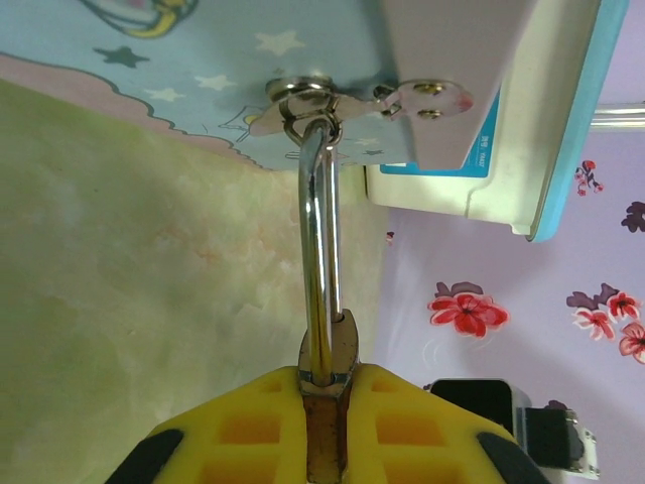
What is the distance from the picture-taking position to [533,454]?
0.166 metres

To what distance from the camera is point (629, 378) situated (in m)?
0.546

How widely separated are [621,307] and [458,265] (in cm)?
23.8

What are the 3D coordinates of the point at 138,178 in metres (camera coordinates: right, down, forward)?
(-0.048, -0.016, 0.102)

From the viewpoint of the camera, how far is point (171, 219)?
116 millimetres

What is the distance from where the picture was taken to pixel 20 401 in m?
0.076

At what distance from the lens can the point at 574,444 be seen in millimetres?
167

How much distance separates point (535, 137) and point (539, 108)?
0.97 inches

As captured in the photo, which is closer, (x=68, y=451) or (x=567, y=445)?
(x=68, y=451)

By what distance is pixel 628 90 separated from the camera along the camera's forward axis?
643mm

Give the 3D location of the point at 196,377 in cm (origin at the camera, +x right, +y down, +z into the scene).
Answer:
(-4.3, 4.6, 13.3)

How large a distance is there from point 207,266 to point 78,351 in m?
0.053

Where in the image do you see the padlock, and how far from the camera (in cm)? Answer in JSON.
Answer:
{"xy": [343, 342], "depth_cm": 8.7}

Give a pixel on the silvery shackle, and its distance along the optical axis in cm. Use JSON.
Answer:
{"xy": [320, 243], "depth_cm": 7.3}

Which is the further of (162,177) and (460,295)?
(460,295)

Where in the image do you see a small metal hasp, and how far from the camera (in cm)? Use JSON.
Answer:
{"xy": [338, 99], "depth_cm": 7.1}

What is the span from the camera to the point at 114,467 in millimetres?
100

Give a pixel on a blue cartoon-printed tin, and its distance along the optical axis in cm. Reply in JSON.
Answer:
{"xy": [182, 61], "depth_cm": 6.2}

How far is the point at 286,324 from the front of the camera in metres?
0.217

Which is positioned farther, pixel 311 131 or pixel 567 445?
pixel 567 445

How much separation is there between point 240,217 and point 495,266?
0.583m
